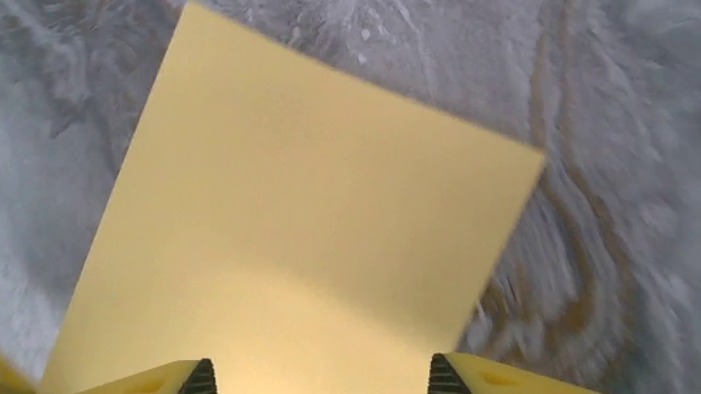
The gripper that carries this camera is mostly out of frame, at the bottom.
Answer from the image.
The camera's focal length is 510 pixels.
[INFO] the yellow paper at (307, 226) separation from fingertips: 53 millimeters
